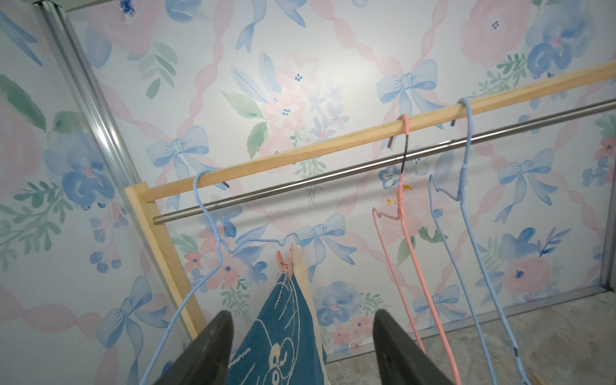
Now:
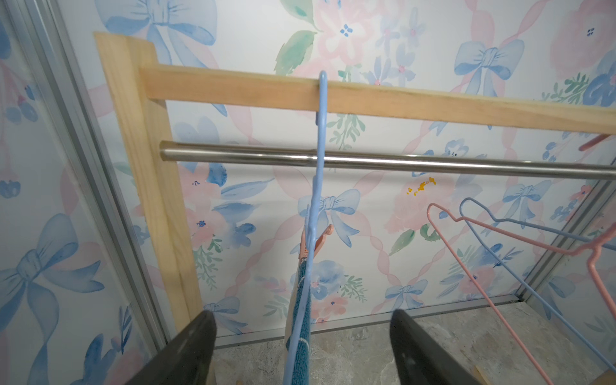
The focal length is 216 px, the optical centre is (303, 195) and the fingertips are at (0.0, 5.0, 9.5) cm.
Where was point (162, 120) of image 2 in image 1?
[153, 208]
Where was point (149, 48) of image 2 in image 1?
[143, 185]
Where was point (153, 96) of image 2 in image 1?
[146, 201]
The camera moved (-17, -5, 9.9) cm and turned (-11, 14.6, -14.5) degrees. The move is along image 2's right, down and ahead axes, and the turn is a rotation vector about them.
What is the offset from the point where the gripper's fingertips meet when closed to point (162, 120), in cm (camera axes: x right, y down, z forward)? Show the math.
Same point in image 1: (153, 208)
Lens distortion: small
Without the rotation = (153, 208) rotated by (11, -14.6, 14.5) degrees = (53, 107)
Disparity in x = 53 - 162 = -109 px
Pixels from centre = 53 - 303 = -250 px
Depth = (focal length * move right - pixels from centre * move ahead) / disparity = (216 * (-17) - (-250) * 9.9) / (-109) = (-3672 - (-2475)) / (-109) = -1197 / (-109) = 11.0 cm
Right of the camera: about -7.2 cm
Down from the camera: about -3.6 cm
Offset = (right, down, depth) - fingertips = (-7.2, -3.6, 11.0) - (0.0, 5.0, 9.5) = (-7.2, -8.6, 1.5) cm
Is that point where the fingertips would close? no
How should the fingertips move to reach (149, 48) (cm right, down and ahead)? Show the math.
Same point in image 1: (143, 185)
Lens distortion: small
Without the rotation = (143, 185) rotated by (11, -14.6, 14.5) degrees = (39, 71)
Disparity in x = 39 - 149 = -110 px
Pixels from centre = 39 - 303 = -264 px
Depth = (focal length * move right - pixels from centre * move ahead) / disparity = (216 * (-17) - (-264) * 9.9) / (-110) = (-3672 - (-2613.6)) / (-110) = -1058.4 / (-110) = 9.6 cm
Right of the camera: about -6.9 cm
Down from the camera: about -6.2 cm
Offset = (right, down, depth) - fingertips = (-6.9, -6.2, 9.6) - (0.0, 5.0, 9.5) = (-6.9, -11.2, 0.1) cm
Is that point where the fingertips would close? no
